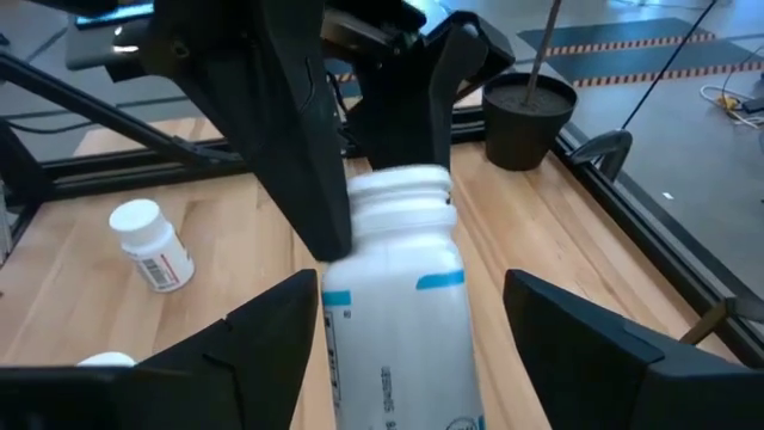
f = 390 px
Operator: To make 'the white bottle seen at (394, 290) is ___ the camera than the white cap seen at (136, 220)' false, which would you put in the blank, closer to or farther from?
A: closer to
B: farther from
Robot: B
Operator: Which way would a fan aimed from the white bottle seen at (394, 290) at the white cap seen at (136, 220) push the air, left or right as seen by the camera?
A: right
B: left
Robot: B
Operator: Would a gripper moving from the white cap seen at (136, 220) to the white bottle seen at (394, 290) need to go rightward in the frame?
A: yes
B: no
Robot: A
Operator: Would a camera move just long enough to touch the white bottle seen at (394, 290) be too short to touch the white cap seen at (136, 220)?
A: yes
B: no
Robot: A
